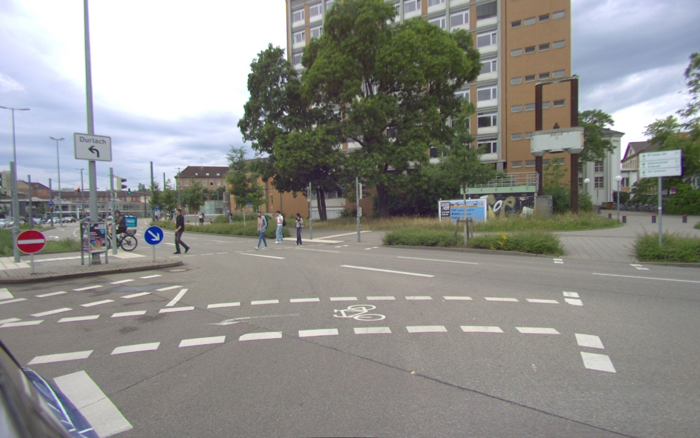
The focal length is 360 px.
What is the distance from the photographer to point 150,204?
6319 cm

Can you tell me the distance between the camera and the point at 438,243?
52.6 feet

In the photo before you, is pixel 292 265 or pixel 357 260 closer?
pixel 292 265

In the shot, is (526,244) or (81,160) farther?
(526,244)

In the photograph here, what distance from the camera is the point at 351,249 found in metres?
17.5

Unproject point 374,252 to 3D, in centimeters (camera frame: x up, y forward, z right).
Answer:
(-148, 1592, 130)

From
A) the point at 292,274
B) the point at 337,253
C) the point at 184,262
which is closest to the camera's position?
the point at 292,274

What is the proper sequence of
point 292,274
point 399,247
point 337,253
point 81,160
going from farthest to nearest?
point 399,247
point 337,253
point 81,160
point 292,274

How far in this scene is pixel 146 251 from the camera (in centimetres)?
1712

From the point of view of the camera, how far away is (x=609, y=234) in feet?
63.0

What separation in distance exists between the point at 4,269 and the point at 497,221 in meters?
23.4

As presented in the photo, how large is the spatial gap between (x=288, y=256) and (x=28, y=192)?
173 ft

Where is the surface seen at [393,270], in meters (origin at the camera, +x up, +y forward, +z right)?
(-1.47, 10.54, 1.41)

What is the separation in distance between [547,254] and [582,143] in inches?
736

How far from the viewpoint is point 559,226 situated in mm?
21333

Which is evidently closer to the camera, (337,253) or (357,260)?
(357,260)

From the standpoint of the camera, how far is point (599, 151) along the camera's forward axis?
70.1 meters

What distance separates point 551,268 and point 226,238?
23.7m

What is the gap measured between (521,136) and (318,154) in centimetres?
3306

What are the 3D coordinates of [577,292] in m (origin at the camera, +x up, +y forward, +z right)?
(-1.45, 7.26, 4.64)

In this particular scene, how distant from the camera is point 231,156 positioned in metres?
28.4

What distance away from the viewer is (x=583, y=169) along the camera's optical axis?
79.7 m

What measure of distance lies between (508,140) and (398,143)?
85.1 feet
